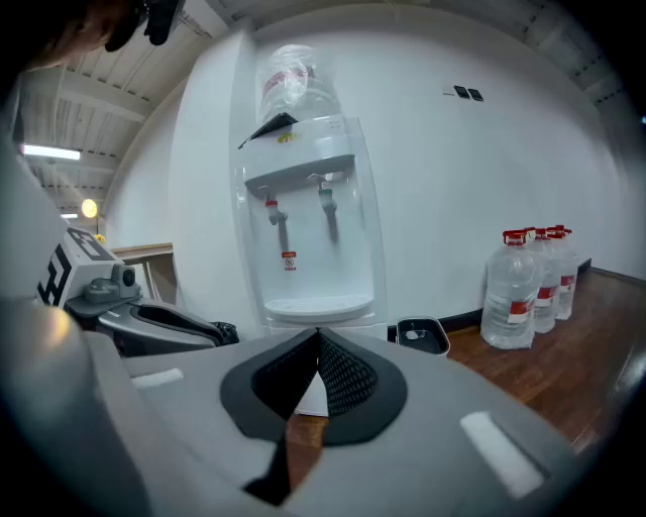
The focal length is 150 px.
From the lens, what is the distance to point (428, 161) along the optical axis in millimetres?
523

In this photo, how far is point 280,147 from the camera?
0.885ft

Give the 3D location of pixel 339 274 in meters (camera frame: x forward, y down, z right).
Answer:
(0.315, 0.041, 0.034)

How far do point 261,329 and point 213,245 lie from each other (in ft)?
1.429

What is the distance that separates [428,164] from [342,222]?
1.884 ft

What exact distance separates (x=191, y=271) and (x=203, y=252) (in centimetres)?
14.7

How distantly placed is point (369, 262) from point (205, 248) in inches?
26.23

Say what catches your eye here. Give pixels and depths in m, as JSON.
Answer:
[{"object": "dispenser", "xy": [313, 222], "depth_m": 0.314}]

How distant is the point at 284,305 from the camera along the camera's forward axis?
0.313 meters

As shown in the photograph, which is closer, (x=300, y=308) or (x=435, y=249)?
(x=300, y=308)

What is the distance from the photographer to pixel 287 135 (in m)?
0.264

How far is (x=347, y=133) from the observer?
247 millimetres

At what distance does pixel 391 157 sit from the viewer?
546 millimetres

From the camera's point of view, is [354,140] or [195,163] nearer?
[354,140]

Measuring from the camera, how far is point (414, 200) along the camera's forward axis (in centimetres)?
55.7

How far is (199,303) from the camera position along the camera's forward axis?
617 mm

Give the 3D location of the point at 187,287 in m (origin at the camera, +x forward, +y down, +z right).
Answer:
(0.625, 0.170, -0.703)

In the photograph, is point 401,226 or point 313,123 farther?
point 401,226
